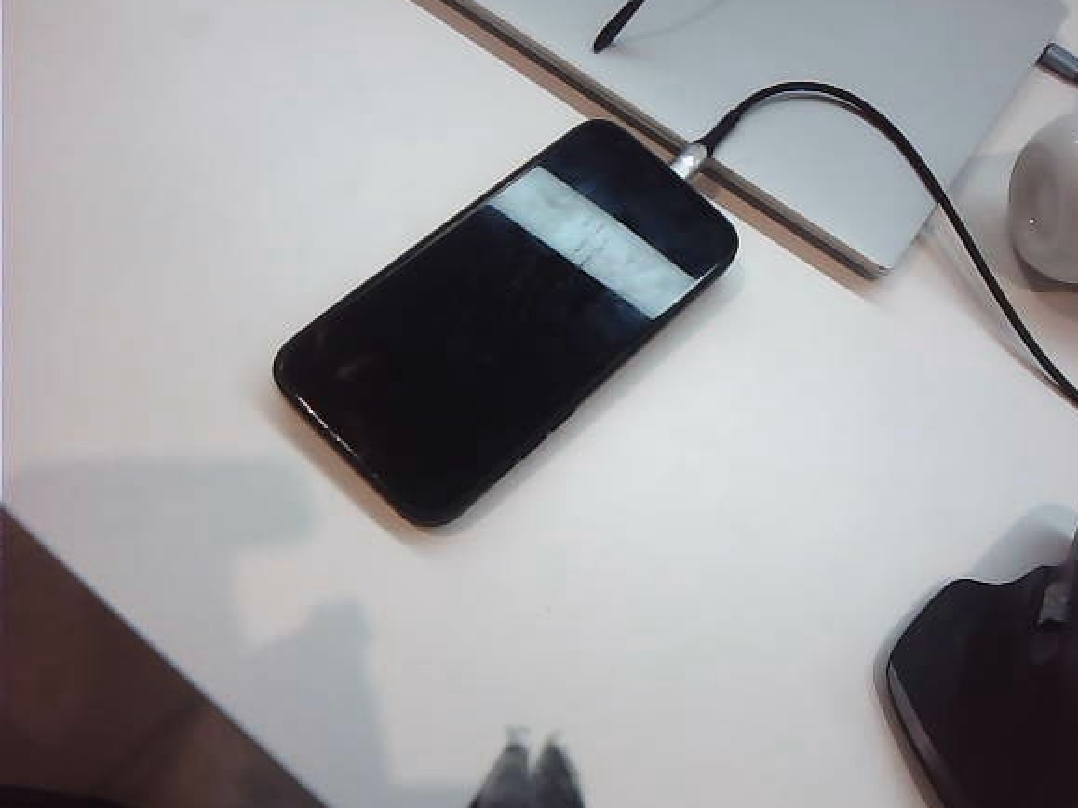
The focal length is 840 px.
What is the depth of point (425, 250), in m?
0.30
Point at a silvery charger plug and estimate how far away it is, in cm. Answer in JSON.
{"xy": [693, 162], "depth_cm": 33.4}
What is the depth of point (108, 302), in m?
0.29
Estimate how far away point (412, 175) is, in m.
0.33
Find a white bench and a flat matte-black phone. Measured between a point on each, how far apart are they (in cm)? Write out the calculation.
White bench: pixel (745, 540), depth ≈ 28.9 cm
Flat matte-black phone: pixel (505, 315), depth ≈ 29.6 cm
Difference across the image ≈ 11.4 cm
Depth difference = 29.6 - 28.9 = 0.7 cm
Total distance = sqrt(difference across the image^2 + depth difference^2) = sqrt(11.4^2 + 0.7^2) = 11.4 cm
